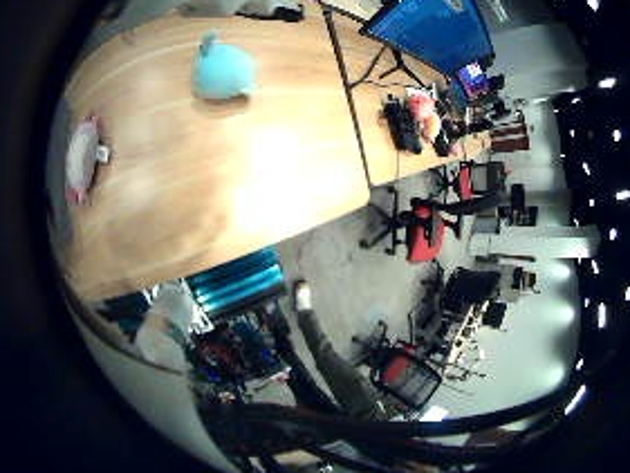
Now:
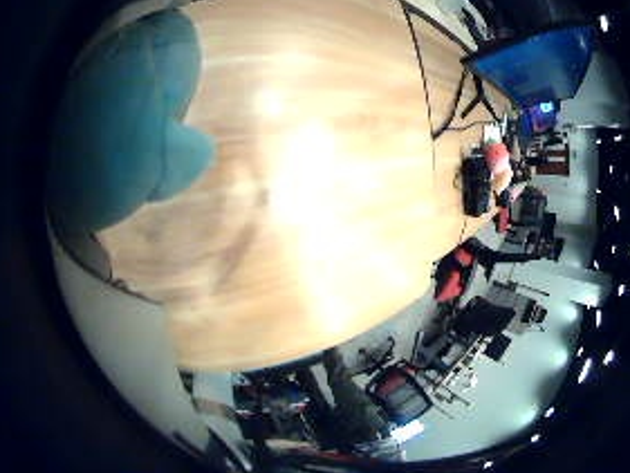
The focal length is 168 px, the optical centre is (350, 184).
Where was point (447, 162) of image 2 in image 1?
[367, 105]
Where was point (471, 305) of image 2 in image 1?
[455, 276]
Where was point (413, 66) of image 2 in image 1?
[322, 39]
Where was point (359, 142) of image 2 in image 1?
[285, 76]
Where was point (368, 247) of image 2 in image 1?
[296, 140]
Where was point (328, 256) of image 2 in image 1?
[266, 140]
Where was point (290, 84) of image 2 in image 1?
[245, 49]
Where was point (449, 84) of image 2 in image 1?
[364, 55]
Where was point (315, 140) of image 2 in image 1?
[257, 74]
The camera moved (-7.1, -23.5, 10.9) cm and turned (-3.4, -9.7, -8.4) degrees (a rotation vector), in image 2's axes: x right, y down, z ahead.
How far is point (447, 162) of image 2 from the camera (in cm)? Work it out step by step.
Match in image 1: (367, 105)
Lens distortion: too large to triangulate
Estimated depth ≈ 42.1 cm
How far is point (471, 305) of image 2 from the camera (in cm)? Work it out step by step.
Match in image 1: (455, 276)
Lens distortion: too large to triangulate
Estimated depth ≈ 157.9 cm
